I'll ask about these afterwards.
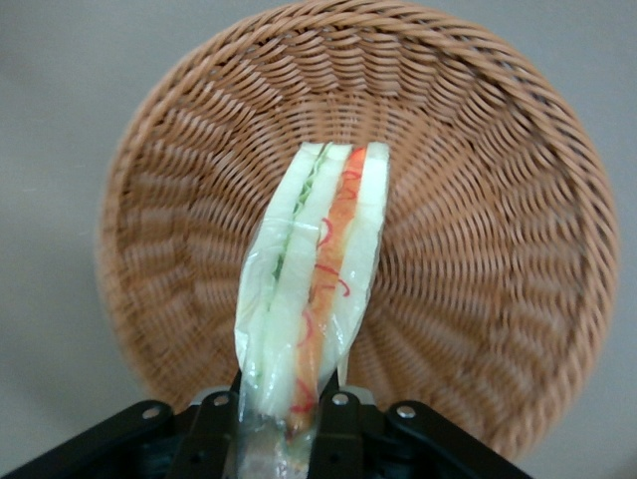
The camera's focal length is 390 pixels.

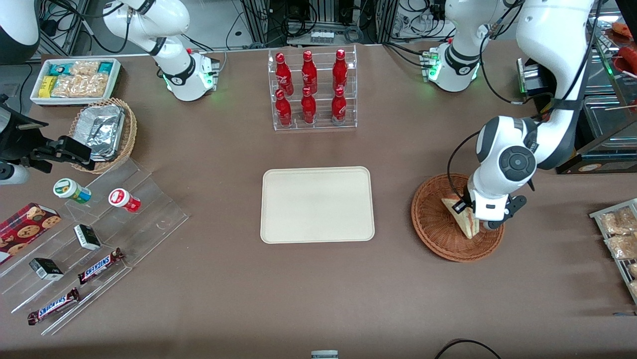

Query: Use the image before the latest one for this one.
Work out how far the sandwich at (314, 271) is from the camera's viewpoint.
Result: 0.15 meters
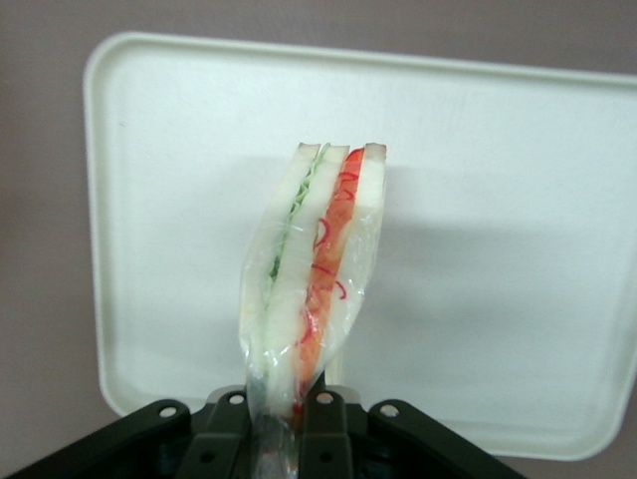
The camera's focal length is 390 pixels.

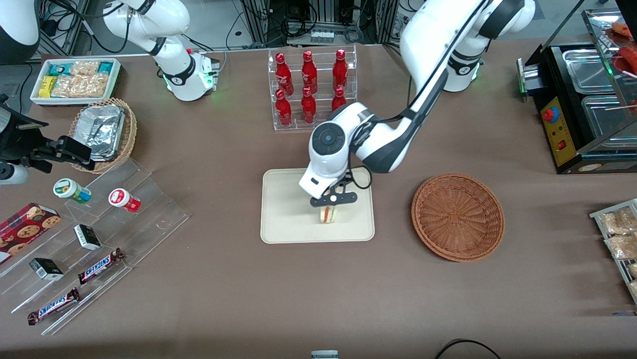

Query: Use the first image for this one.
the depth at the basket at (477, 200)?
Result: 0.24 meters
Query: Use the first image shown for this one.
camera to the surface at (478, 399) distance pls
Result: 0.24 meters
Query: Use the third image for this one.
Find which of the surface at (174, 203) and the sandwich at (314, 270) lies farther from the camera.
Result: The surface at (174, 203)
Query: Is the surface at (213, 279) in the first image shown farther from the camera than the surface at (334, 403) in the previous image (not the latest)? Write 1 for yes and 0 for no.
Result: 1
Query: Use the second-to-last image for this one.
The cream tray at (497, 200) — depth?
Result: 0.25 meters
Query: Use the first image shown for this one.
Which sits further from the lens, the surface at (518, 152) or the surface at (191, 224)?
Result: The surface at (191, 224)
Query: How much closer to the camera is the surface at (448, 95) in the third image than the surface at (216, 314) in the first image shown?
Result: 0.04 meters
